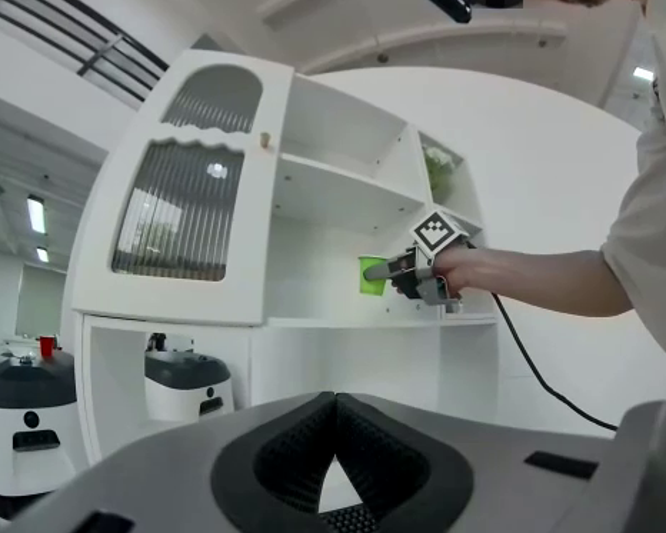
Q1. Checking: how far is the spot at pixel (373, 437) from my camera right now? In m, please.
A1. around 0.069 m

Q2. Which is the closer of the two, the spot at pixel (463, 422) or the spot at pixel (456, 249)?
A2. the spot at pixel (463, 422)

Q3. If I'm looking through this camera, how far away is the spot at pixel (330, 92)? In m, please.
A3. around 0.543 m

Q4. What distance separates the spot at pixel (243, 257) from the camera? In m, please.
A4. around 0.319 m

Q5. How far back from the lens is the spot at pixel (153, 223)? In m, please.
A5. around 0.284 m

